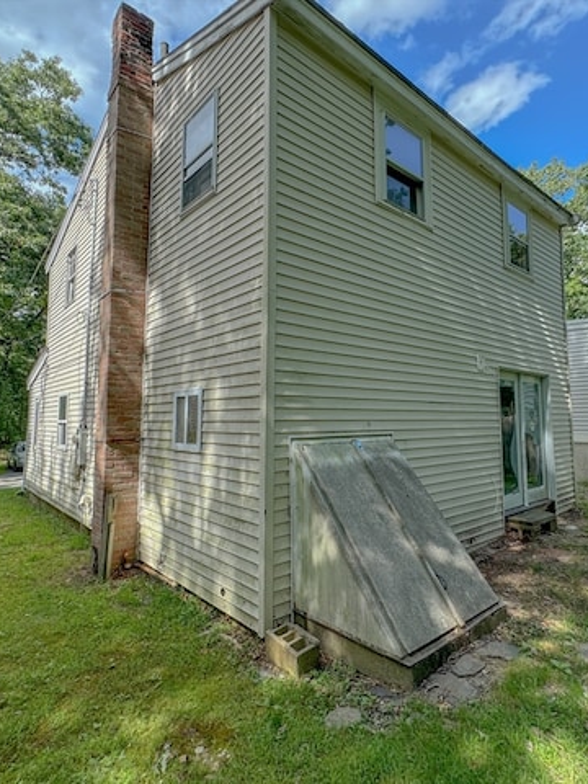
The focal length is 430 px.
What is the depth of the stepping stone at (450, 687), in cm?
311.3
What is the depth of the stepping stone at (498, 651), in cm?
358.6
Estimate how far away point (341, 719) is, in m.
2.86
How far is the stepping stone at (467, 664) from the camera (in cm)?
334.6
